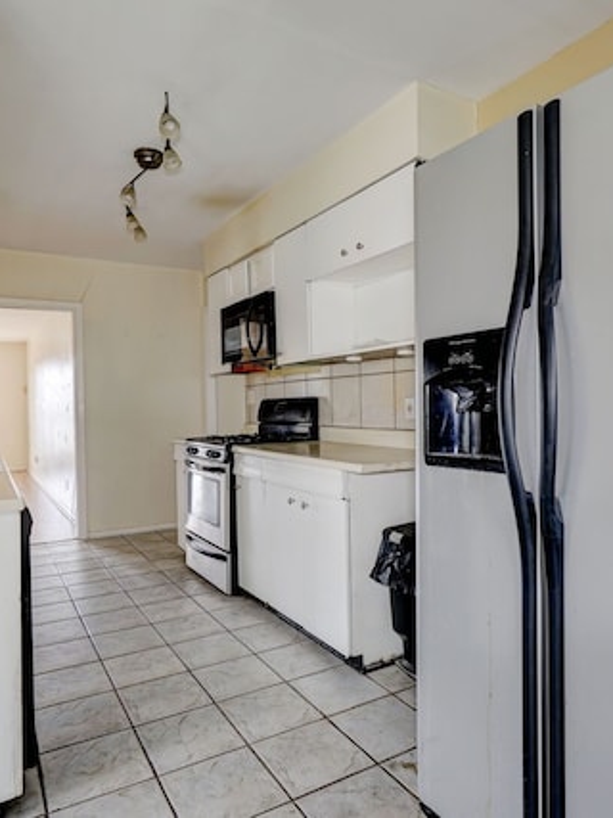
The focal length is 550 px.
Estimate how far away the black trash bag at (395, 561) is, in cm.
215.2
